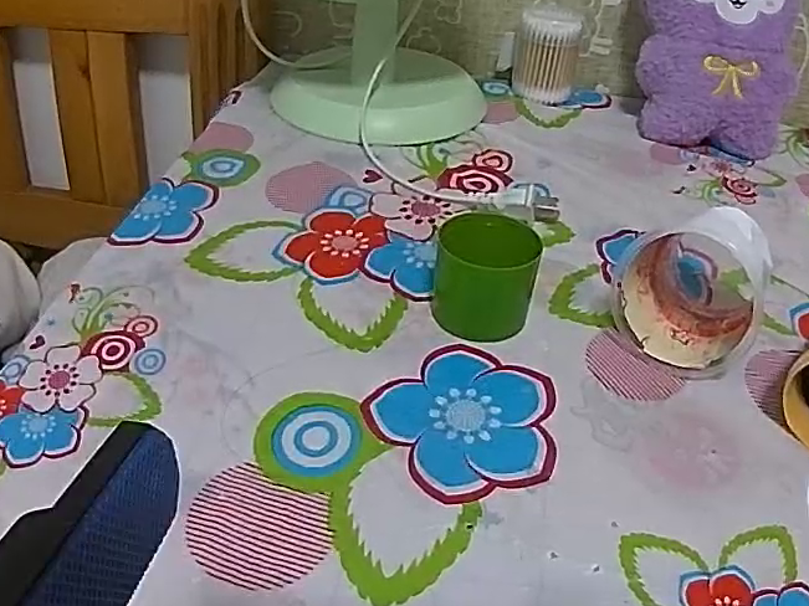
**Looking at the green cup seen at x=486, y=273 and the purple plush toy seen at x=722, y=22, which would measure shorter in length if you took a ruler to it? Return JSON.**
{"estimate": "green cup"}

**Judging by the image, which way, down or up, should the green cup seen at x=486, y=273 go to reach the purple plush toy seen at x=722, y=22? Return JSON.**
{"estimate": "up"}

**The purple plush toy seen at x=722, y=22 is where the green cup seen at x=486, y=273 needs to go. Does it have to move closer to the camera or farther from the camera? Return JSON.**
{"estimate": "farther"}

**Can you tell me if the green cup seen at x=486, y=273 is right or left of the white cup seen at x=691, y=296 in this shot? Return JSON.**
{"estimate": "left"}

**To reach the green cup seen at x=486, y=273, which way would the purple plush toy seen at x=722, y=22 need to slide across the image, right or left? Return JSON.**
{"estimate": "left"}

